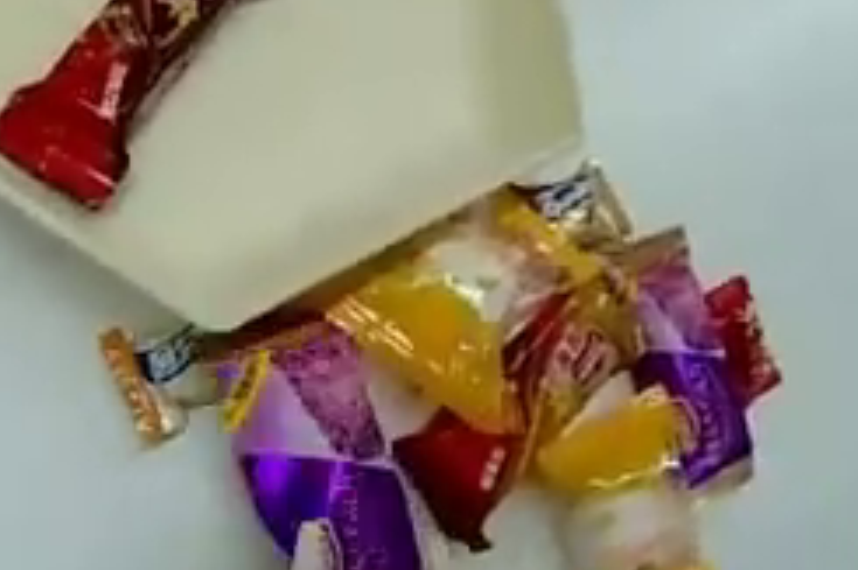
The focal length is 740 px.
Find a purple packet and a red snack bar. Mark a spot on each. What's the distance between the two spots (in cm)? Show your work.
Purple packet: pixel (299, 414), depth: about 16.4 cm
Red snack bar: pixel (64, 127), depth: about 16.5 cm
Offset across the image: about 8.9 cm
Depth offset = 16.5 - 16.4 = 0.1 cm
Straight-line distance = sqrt(offset across the image^2 + depth offset^2) = sqrt(8.9^2 + 0.1^2) = 8.9 cm
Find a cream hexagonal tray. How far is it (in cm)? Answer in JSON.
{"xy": [393, 82], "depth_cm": 21.1}
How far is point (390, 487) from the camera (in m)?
0.168
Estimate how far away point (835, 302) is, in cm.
26.8
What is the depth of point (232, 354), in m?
0.169
